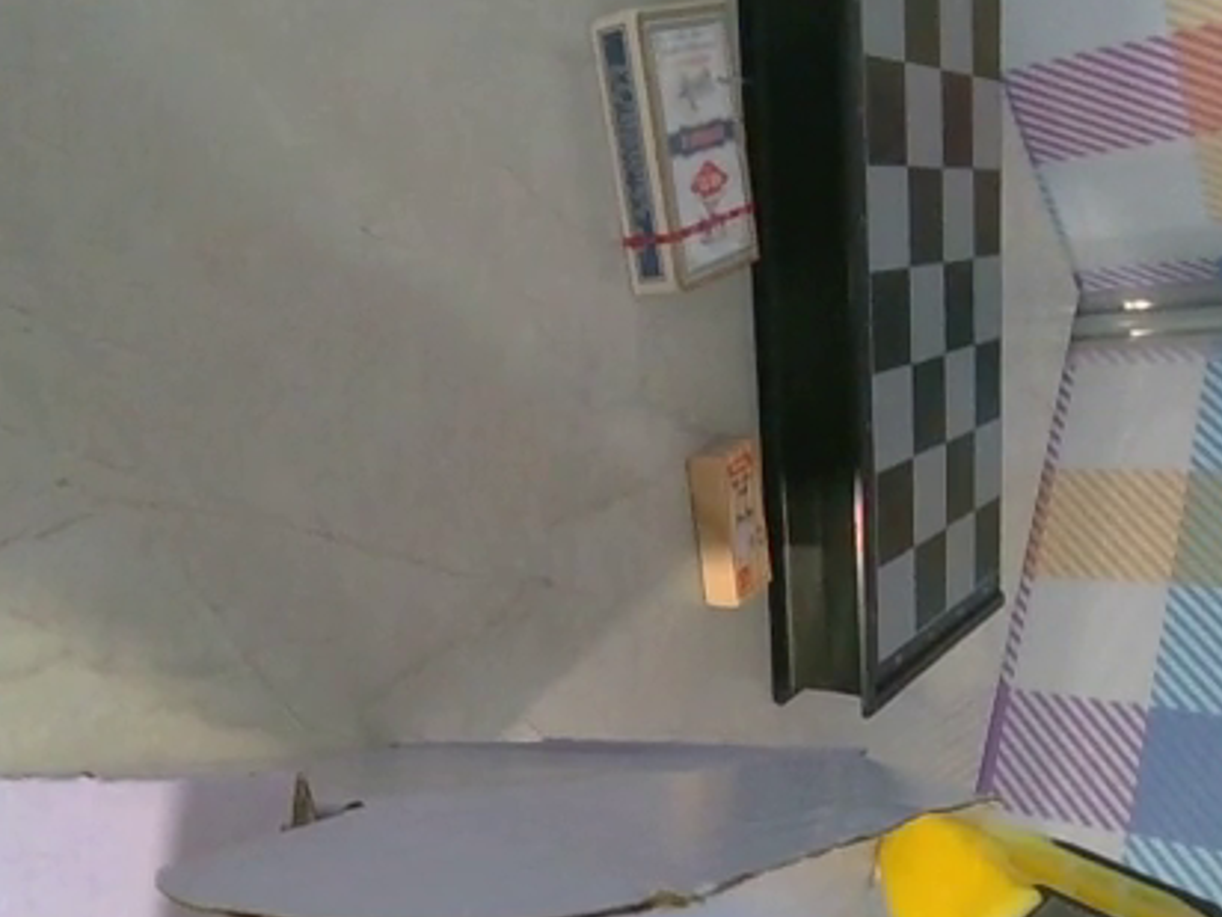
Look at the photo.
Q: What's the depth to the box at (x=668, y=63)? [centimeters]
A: About 37 centimeters.
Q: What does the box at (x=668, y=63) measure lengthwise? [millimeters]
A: About 86 millimeters.
